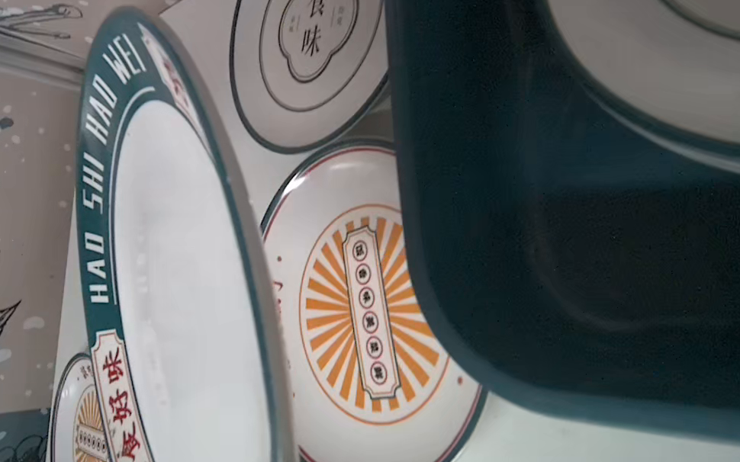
[request] Which is the more distant of the point at 195,79 and the point at 43,90?
[reply] the point at 43,90
[request] How far is the point at 43,68 from me, looking through this camera?
[reply] 64.1 centimeters
[request] Measure the straight-line distance from the point at 639,91 to the point at 215,151.
[reply] 14.3 centimeters
[request] What's the difference between how far the point at 468,46 is and how far the point at 639,91 is from the camera?
[reply] 5.6 centimeters
[request] Which is more close to camera, the point at 215,151 or the point at 2,332?
[reply] the point at 215,151
[request] How far off is the point at 468,46 from the point at 43,90?
[reply] 68.0 centimeters
